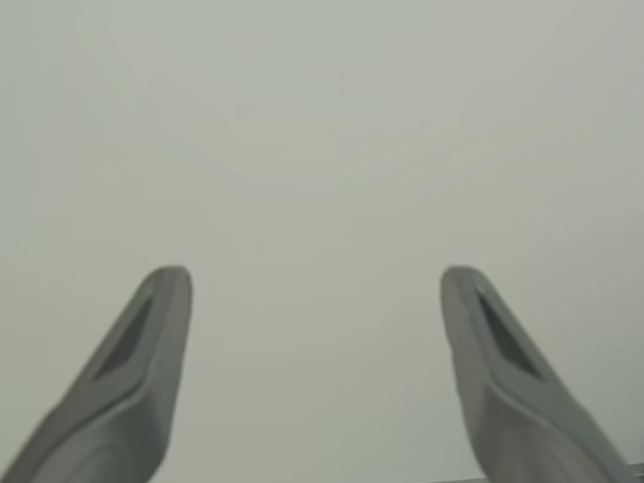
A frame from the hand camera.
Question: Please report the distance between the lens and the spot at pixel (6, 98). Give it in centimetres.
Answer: Its depth is about 59.6 centimetres.

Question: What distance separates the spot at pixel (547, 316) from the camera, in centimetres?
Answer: It's about 75.3 centimetres away.

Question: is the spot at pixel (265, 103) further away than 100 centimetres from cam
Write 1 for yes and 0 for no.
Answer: 0

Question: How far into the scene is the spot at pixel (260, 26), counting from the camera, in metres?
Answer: It's 0.608 metres away.

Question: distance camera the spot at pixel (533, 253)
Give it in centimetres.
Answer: It's about 72.5 centimetres away.

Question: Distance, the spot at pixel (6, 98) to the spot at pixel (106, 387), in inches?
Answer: ~23.3 inches

